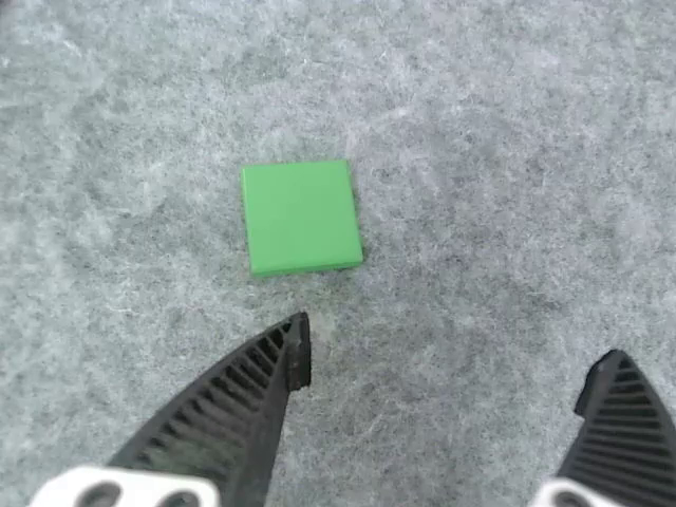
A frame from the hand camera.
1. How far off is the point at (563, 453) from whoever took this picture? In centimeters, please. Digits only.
15.8
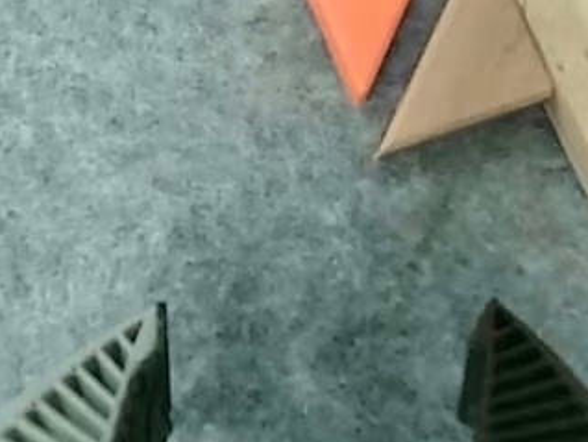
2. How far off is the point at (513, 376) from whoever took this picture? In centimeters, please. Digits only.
10.9
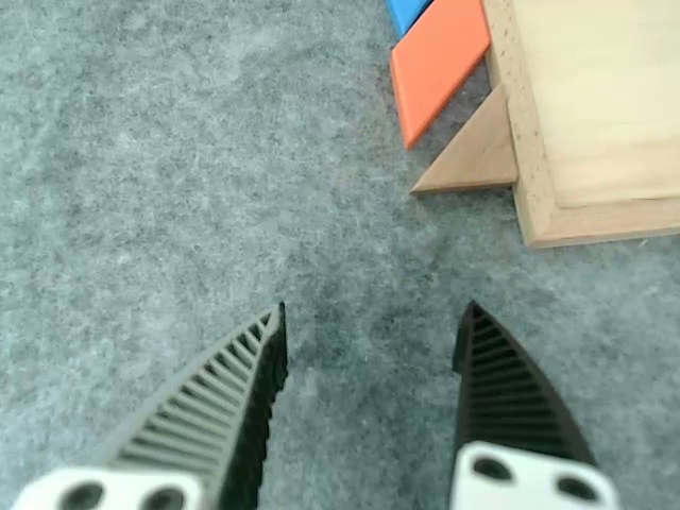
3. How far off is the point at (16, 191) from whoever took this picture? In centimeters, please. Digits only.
14.4
